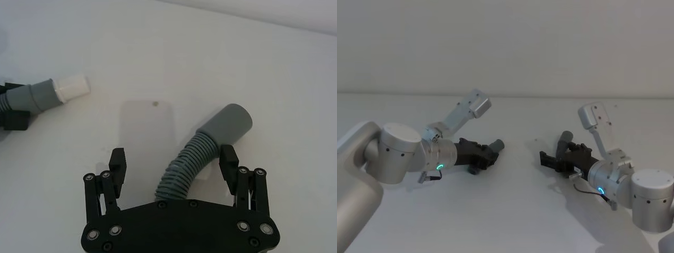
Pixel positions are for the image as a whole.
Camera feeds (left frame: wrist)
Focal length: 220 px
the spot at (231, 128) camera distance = 6.5 inches
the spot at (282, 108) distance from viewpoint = 8.1 inches
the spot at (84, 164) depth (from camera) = 7.0 inches
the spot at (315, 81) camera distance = 8.6 inches
